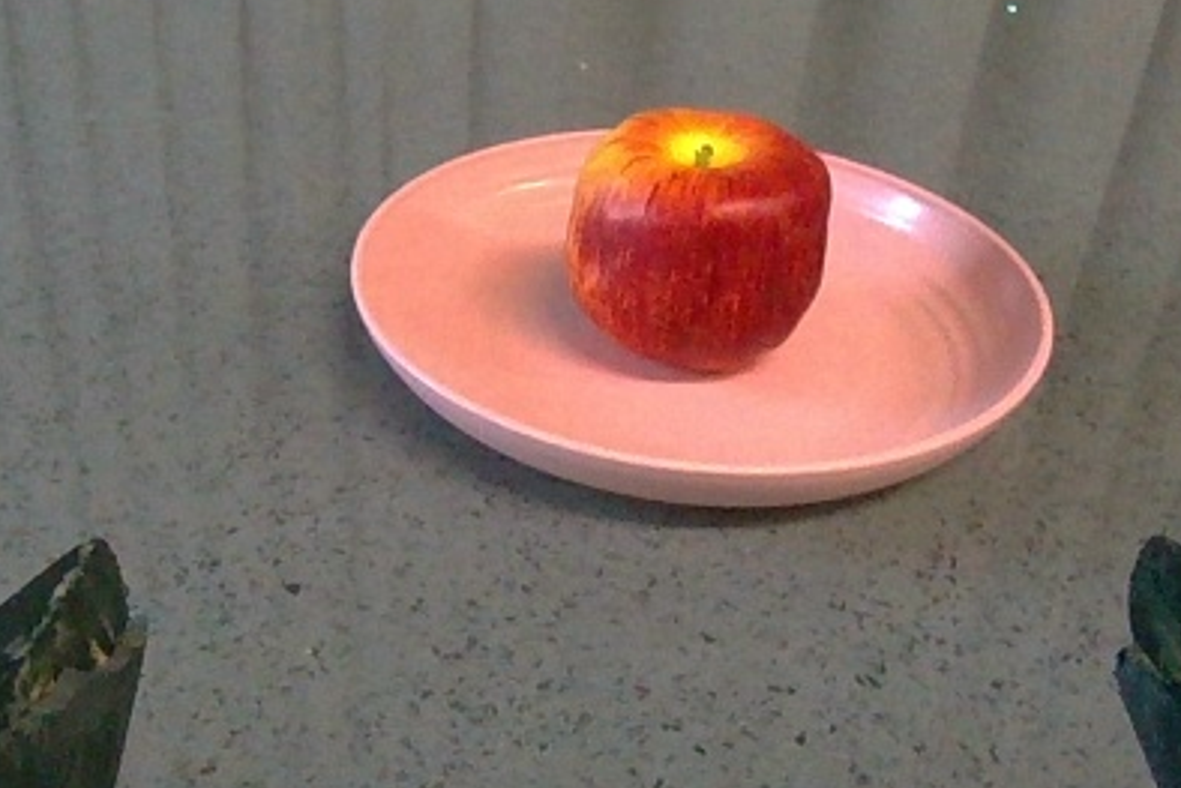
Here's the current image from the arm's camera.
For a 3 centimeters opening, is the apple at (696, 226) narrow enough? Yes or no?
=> no
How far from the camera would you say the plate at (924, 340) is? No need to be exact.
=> Maybe 35 centimeters.
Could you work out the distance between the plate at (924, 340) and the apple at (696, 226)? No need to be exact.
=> Estimated: 10 centimeters.
